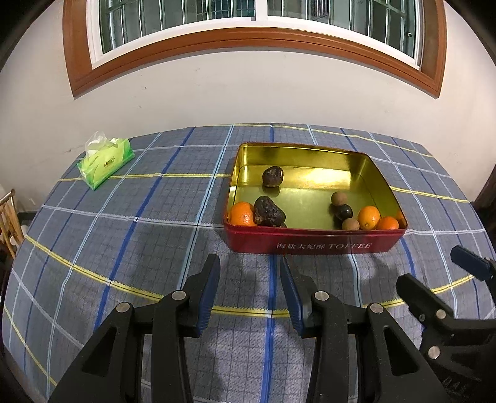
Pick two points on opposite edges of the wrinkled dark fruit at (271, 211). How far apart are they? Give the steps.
True span: about 3.1 cm
Edges: (254, 210), (283, 212)
Apparent span = sqrt((283 - 254)^2 + (212 - 210)^2) = 29 px
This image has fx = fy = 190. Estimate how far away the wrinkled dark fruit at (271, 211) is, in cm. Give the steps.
Distance from the camera = focal length * true span / apparent span = 190 * 3.1 / 29 = 20.3 cm
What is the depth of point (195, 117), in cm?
57.6
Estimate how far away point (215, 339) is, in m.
0.156
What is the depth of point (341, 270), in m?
0.201
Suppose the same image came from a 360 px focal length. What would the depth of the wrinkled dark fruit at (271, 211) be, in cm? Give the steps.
Distance from the camera = focal length * true span / apparent span = 360 * 3.1 / 29 = 38.5 cm
